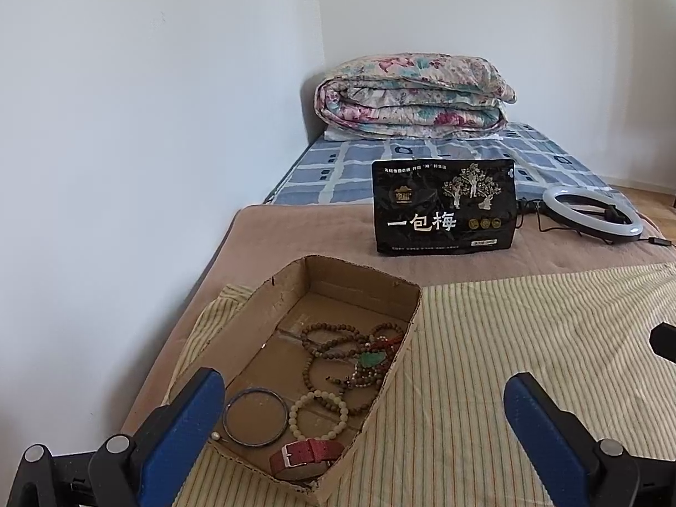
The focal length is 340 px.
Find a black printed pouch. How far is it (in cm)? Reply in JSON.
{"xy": [444, 207], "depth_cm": 52.5}
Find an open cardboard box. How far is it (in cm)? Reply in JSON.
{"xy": [392, 370], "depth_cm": 30.0}
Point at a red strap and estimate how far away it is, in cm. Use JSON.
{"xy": [304, 452], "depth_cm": 23.5}
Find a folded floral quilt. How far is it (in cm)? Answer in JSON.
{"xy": [412, 99], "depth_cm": 110.7}
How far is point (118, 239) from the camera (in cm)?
34.5
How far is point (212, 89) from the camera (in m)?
0.527
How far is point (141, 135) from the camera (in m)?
0.364
